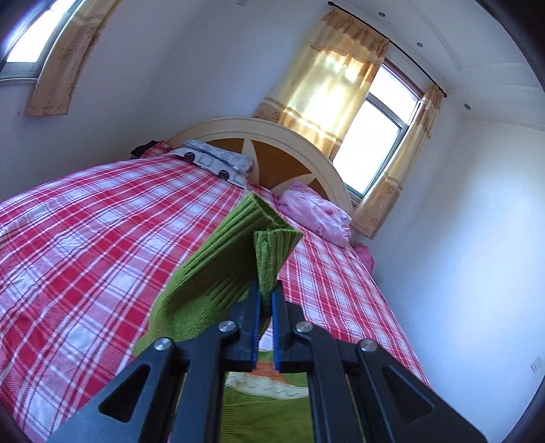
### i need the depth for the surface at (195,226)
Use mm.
669

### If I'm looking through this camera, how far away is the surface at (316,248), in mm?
1107

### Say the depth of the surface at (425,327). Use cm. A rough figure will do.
123

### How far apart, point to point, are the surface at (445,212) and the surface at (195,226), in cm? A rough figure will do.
221

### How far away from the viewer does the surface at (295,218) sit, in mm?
1352

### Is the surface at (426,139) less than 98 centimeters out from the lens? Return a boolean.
False

